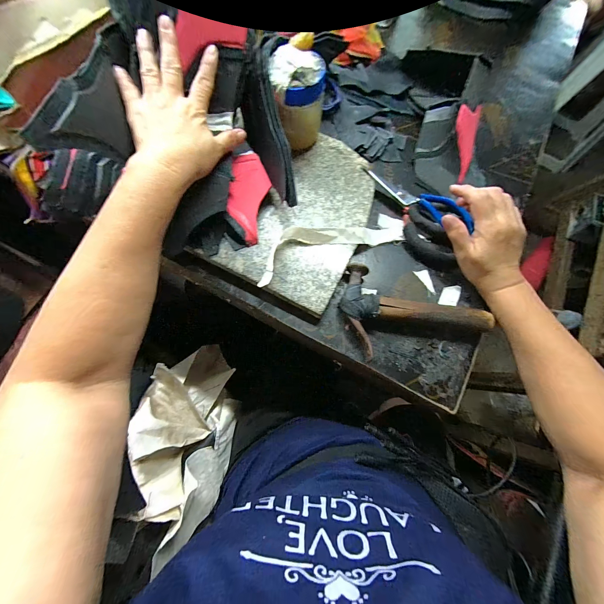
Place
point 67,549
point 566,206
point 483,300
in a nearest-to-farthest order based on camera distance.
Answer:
point 67,549
point 483,300
point 566,206

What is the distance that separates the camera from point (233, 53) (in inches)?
11.65

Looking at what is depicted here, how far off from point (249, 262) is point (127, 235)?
139 mm

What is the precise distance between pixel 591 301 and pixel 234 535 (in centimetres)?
105.6

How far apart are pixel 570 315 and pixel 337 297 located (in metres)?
1.00

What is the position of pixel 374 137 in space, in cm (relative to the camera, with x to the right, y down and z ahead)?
(11.7, -26.6, 41.0)

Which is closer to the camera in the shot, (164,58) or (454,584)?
(454,584)

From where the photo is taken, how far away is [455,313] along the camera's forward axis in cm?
30.9

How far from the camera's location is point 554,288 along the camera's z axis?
964 millimetres

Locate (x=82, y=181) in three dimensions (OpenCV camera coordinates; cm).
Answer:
(-24.9, -13.7, 28.9)

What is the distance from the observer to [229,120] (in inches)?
12.82

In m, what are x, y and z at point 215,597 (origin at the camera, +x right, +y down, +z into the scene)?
(-0.056, 0.190, 0.164)

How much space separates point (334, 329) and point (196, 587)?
24.8 cm

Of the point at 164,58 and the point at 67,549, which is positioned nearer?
the point at 67,549

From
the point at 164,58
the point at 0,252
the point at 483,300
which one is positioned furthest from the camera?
the point at 0,252

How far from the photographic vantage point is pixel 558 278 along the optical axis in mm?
944

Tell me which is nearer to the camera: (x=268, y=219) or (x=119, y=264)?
(x=119, y=264)

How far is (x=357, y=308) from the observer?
312 millimetres

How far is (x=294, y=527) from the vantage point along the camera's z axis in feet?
0.71

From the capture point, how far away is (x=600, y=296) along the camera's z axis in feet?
2.35

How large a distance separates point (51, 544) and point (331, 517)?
20.1cm

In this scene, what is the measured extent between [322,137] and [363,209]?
147mm

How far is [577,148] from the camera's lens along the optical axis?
1.37 metres
